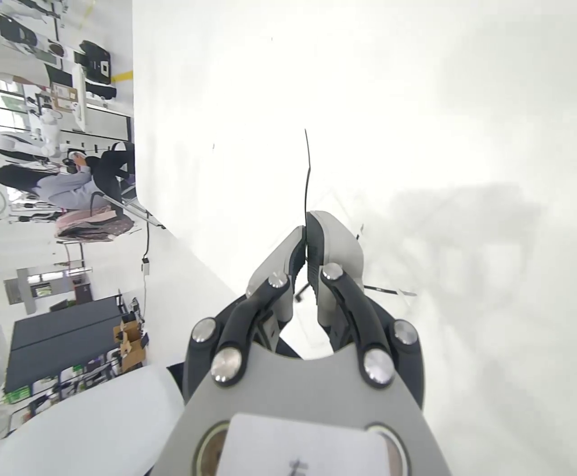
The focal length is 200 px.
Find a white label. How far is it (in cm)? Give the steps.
Position in the image: (259, 445)
Opposite edges: (224, 444), (386, 444)
Size in the image = 386 - 224 = 162 px
Real size ≈ 3.6 cm
Depth = focal length · real size / size in the image = 200 · 3.6 / 162 = 4.4 cm
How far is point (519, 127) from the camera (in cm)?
10.9
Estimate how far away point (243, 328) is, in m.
0.066
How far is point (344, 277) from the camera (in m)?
0.082
